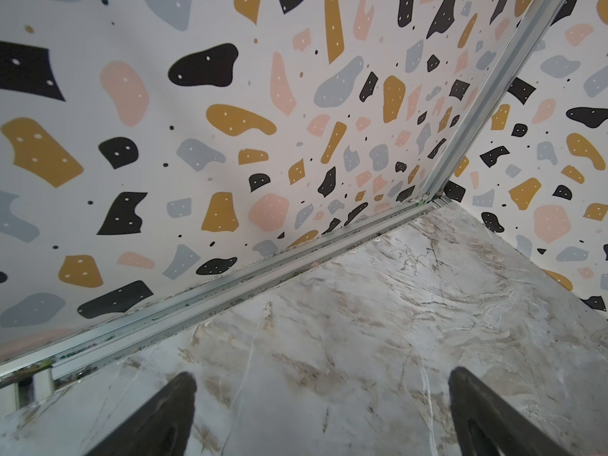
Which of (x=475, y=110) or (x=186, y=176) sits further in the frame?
(x=475, y=110)

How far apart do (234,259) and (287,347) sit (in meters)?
0.14

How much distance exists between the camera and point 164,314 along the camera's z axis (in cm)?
25.9

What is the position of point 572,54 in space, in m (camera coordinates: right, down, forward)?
(0.392, -0.236, 0.357)

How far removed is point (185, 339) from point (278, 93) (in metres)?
0.22

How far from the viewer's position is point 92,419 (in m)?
0.18

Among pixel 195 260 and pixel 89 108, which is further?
pixel 195 260

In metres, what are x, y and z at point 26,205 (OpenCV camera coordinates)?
(-0.183, -0.014, 0.183)

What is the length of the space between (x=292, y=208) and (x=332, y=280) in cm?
10.4

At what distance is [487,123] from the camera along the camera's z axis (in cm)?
46.1

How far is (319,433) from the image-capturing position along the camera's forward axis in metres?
0.20

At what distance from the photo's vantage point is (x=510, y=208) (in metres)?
0.46

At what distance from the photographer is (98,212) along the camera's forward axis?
0.21 meters

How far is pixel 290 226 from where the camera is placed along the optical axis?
363mm

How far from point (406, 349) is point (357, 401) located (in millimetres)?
78

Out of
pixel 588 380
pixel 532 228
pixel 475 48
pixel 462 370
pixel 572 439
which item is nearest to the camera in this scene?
pixel 462 370

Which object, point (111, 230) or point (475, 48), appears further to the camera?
point (475, 48)

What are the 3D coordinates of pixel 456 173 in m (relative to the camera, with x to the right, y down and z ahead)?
(0.323, -0.108, 0.527)

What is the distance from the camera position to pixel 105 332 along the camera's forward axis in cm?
24.2

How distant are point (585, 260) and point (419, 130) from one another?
0.34 m

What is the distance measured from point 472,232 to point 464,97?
0.22 m

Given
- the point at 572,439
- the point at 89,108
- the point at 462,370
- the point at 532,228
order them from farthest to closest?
the point at 532,228 → the point at 572,439 → the point at 89,108 → the point at 462,370

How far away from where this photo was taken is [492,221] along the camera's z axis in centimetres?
48.7
